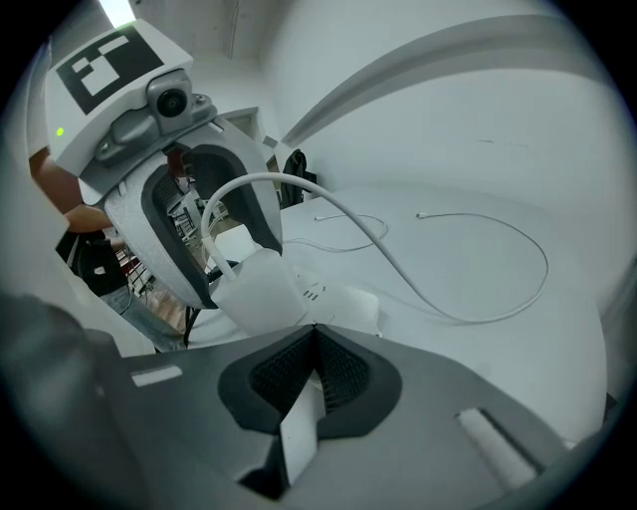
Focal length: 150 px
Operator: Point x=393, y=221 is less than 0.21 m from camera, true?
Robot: No
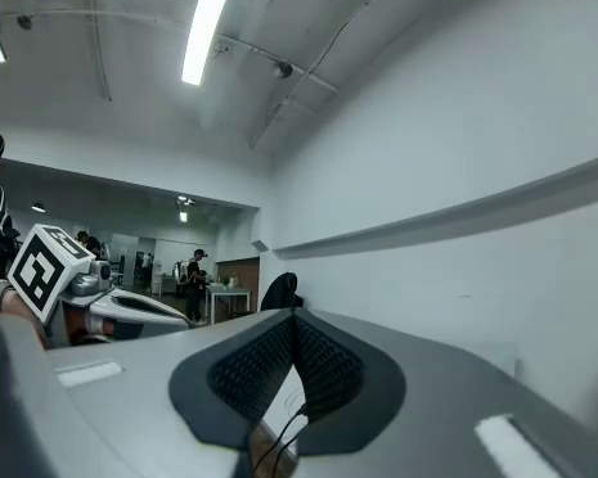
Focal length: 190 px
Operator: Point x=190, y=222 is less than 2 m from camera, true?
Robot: No
